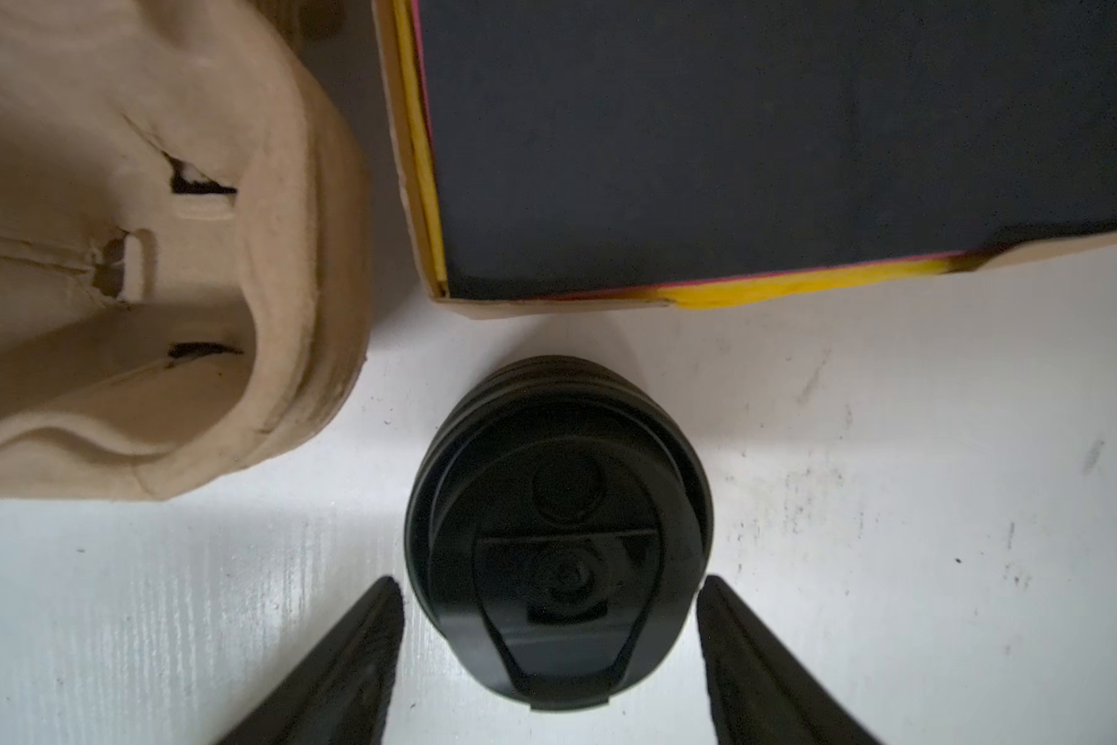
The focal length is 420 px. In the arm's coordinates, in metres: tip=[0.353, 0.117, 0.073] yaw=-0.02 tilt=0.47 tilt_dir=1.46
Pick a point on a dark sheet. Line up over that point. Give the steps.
Dark sheet: at (678, 141)
Where the gripper would land: (541, 587)
Offset right in the image ~ 0.034 m
Offset up in the image ~ 0.106 m
Image right, in the arm's axes = (cos(yaw), sin(yaw)) = (cos(-0.02), sin(-0.02)) = (1.000, -0.020)
Image up, in the arm's axes = (-sin(yaw), cos(yaw)) = (0.020, 1.000)
Move = offset right * image right + offset up * image up = 0.034 * (1.000, -0.020) + 0.106 * (0.020, 1.000) = (0.036, 0.105) m
New position = tip + move = (0.353, 0.117) + (0.036, 0.105) = (0.389, 0.222) m
Length of the move = sqrt(0.036**2 + 0.105**2) = 0.111 m
Lined up to begin with (within 0.02 m)? 0.111 >= 0.02, so no
